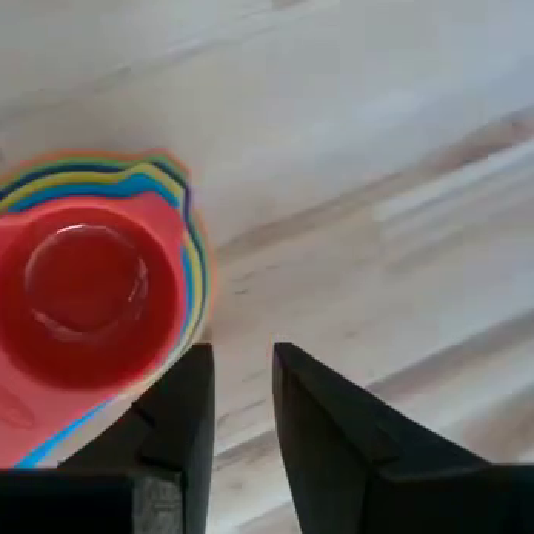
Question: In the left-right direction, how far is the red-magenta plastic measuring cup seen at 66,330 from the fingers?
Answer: 5.2 cm left or so.

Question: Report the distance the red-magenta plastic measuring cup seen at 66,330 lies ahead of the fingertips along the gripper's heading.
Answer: Approx. 4.2 cm.

